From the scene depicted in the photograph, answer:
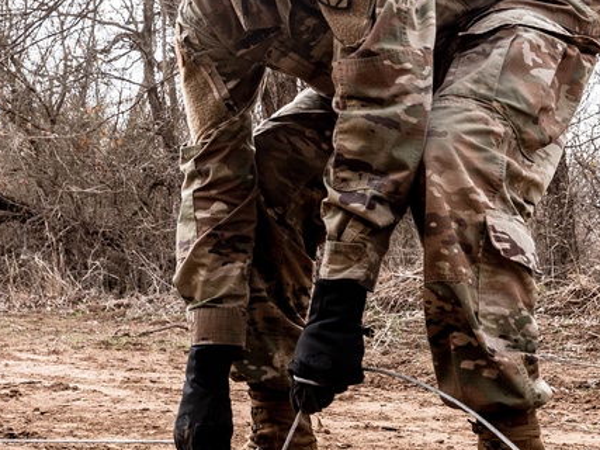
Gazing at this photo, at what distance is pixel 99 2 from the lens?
9.20 m

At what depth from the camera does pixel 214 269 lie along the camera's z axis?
2.69 metres

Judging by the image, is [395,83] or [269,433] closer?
[395,83]

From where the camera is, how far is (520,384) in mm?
2281

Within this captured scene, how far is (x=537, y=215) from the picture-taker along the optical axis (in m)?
7.93

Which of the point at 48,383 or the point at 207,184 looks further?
the point at 48,383

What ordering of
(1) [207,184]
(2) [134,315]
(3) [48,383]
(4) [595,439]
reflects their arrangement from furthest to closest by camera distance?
1. (2) [134,315]
2. (3) [48,383]
3. (4) [595,439]
4. (1) [207,184]

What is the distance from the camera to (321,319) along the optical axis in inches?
87.4

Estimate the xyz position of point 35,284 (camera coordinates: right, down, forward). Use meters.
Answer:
(-2.49, 0.57, 9.99)

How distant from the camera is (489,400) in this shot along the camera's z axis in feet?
7.49

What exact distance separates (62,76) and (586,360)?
5.92 meters

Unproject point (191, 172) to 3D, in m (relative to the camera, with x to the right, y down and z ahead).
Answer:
(-0.28, -0.14, 2.76)

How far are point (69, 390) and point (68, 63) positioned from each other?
6032mm

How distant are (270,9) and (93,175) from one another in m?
7.90

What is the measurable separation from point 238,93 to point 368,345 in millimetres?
3665

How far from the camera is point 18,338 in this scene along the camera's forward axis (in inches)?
284

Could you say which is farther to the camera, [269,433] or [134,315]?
[134,315]

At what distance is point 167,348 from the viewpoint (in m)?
6.66

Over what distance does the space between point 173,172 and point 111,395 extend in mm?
5379

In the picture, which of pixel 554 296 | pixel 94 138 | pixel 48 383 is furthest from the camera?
pixel 94 138

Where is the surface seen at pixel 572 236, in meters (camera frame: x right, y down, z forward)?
(1.91, 0.07, 7.92)

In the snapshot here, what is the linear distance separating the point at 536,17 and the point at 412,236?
5.52 metres

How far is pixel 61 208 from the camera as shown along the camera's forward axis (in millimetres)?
10423
